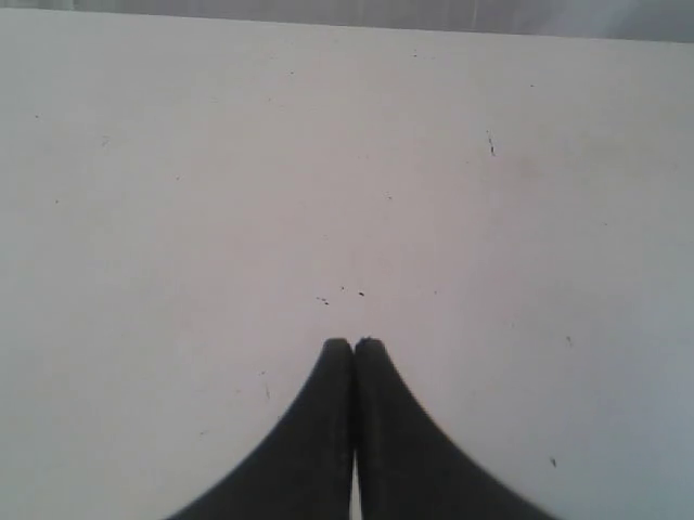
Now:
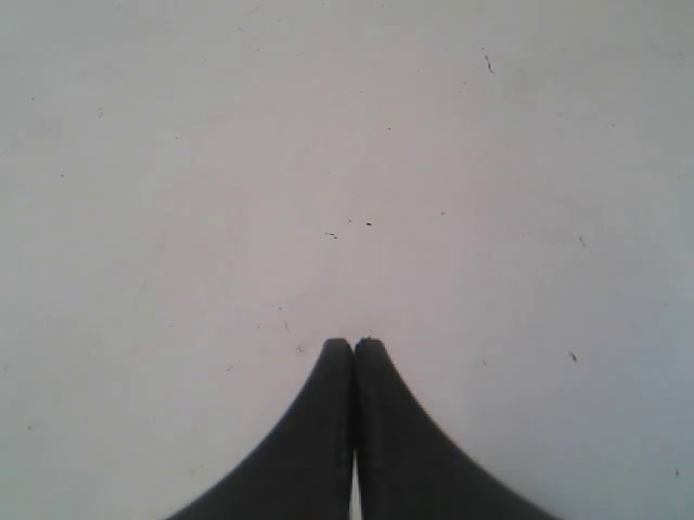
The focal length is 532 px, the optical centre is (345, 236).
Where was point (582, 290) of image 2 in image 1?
[566, 393]
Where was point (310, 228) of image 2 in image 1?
[302, 289]
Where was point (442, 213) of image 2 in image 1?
[435, 293]
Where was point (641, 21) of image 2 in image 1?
[639, 125]
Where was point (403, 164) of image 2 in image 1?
[401, 235]
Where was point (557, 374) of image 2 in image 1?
[535, 480]
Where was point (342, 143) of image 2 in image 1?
[342, 206]
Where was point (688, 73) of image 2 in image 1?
[680, 183]
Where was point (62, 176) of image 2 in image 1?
[57, 200]
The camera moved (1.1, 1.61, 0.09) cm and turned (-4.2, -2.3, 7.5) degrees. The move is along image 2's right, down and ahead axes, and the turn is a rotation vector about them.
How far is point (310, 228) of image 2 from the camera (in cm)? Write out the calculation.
In image 1: (302, 289)
Lens distortion: small
With the camera's turn undone = (302, 289) rotated by (4.2, 2.3, -7.5) degrees = (328, 254)
Parallax in y = 254 - 228 = 26 px
Pixels from centre = 254 - 236 = 18 px
Depth = (focal length * move down - pixels from centre * move ahead) / parallax = (532 * 1.61 - 18 * 0.09) / 26 = (856.52 - 1.62) / 26 = 854.9 / 26 = 32.9 cm
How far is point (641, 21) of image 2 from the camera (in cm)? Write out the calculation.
In image 1: (639, 125)
Lens distortion: small
With the camera's turn undone = (639, 125) rotated by (4.2, 2.3, -7.5) degrees = (654, 40)
Parallax in y = 40 - 21 = 19 px
Pixels from centre = 40 - 236 = -196 px
Depth = (focal length * move down - pixels from centre * move ahead) / parallax = (532 * 1.61 - (-196) * 0.09) / 19 = (856.52 - (-17.64)) / 19 = 874.16 / 19 = 46.0 cm
